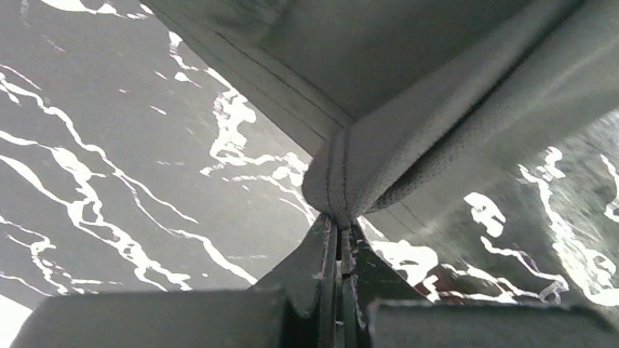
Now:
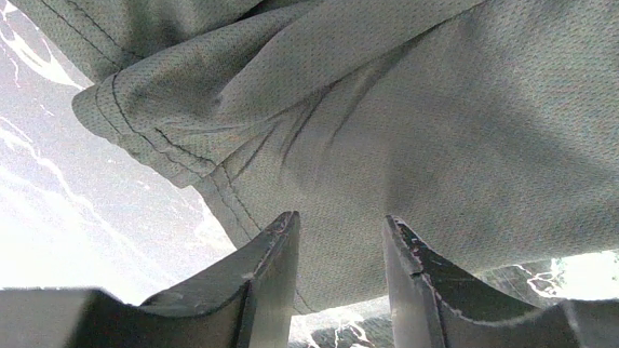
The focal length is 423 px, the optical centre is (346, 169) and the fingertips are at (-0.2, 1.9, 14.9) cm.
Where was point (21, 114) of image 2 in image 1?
[26, 57]
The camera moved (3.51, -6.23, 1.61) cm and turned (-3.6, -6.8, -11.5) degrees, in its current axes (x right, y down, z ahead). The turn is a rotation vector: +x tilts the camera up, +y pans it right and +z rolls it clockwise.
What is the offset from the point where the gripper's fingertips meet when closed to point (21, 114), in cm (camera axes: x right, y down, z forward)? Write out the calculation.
Match in image 1: (26, 57)
Lens distortion: small
Corrected for the turn = (26, 57) rotated by (3.6, 6.8, 11.5) degrees = (121, -16)
Disparity in y = -16 - 114 = -130 px
Pixels from centre = -16 - 169 = -185 px
Depth = (focal length * move down - pixels from centre * move ahead) / disparity = (423 * (-6.23) - (-185) * 1.61) / (-130) = (-2635.29 - (-297.85)) / (-130) = -2337.44 / (-130) = 18.0 cm
Right of the camera ≈ -14.1 cm
Down from the camera ≈ -2.4 cm
Offset = (right, down, depth) - fingertips = (-14.1, -2.4, 18.0) - (-0.2, 1.9, 14.9) = (-13.9, -4.3, 3.1) cm
Between the fingers? no
